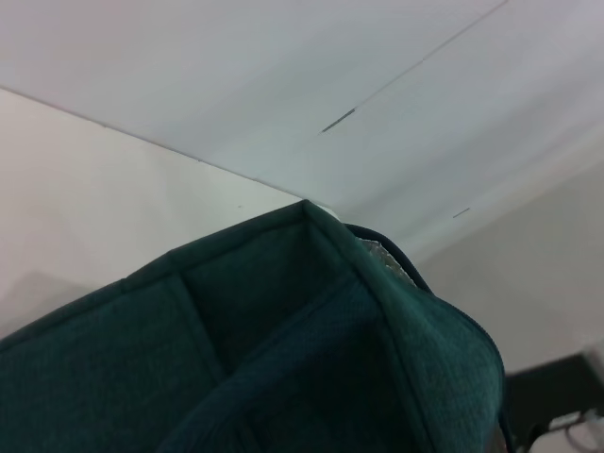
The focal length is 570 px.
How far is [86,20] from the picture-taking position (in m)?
0.371

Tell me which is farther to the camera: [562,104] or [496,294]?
[496,294]

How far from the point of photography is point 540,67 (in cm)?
73.8

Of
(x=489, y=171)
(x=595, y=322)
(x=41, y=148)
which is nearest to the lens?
(x=41, y=148)

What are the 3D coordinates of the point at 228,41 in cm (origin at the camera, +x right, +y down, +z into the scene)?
(-5.2, -14.4, 44.6)

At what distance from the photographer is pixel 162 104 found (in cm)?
48.2

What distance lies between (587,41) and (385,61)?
1.069ft

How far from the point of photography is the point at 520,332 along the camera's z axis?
1504 millimetres

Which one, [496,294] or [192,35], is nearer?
[192,35]

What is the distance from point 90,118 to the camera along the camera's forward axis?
1.508ft

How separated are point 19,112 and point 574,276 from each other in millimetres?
1406

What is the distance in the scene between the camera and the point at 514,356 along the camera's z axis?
150.7 centimetres

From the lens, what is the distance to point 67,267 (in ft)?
1.170

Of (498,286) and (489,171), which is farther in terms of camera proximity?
(498,286)

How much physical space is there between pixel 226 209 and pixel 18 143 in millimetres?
242

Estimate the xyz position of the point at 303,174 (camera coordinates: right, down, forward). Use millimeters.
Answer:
(10, -70, 732)

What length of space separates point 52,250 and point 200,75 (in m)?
0.193

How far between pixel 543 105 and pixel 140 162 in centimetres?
64.2

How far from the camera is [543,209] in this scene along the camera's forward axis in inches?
58.74

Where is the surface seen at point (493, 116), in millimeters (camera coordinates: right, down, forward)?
(281, -161, 826)

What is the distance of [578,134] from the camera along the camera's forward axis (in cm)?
110.5

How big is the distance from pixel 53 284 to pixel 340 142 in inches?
16.77

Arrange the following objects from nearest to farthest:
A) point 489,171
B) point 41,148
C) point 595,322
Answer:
point 41,148
point 489,171
point 595,322
